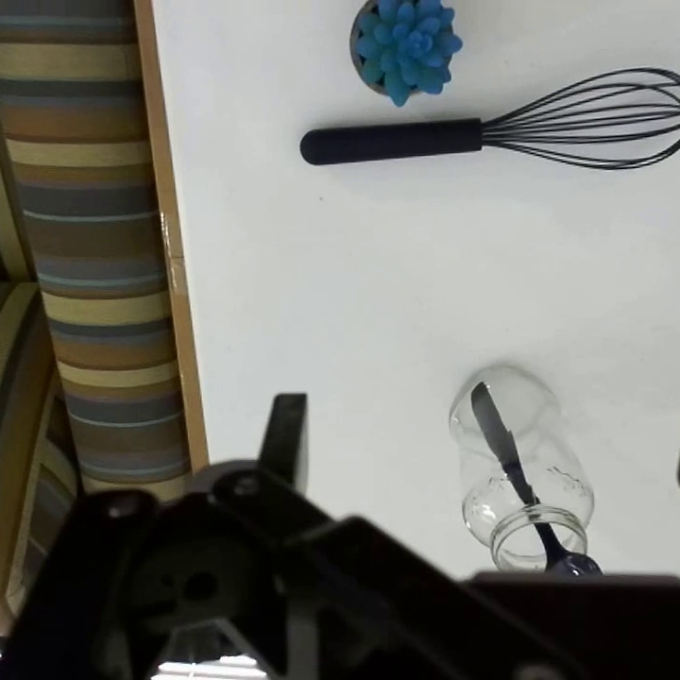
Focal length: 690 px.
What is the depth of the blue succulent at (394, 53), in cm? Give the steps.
Physical span ~ 5.7 cm
Endpoints: (357, 53), (454, 53)
Span in the image = 454 - 357 = 97 px
Distance = focal length * physical span / span in the image = 690 * 5.7 / 97 = 40.5 cm
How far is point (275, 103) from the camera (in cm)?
47.6
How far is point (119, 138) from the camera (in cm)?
54.2
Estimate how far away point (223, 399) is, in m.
0.59
